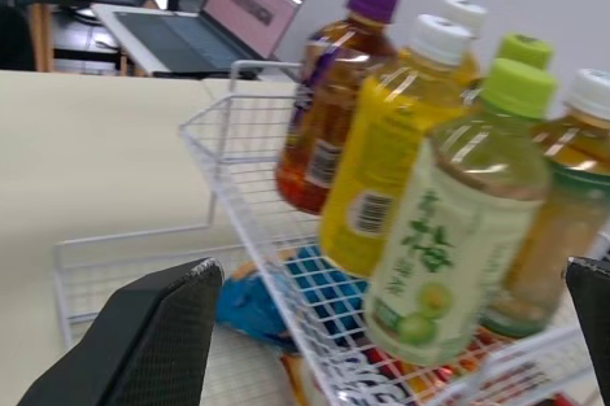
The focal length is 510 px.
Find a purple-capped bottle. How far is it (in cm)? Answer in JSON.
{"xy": [343, 52], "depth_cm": 29.2}
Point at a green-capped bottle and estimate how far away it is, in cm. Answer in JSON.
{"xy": [475, 192], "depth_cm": 20.5}
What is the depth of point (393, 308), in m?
0.246
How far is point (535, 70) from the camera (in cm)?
20.7
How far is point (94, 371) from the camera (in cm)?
6.2
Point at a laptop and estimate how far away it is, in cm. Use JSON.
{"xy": [249, 7], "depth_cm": 123.6}
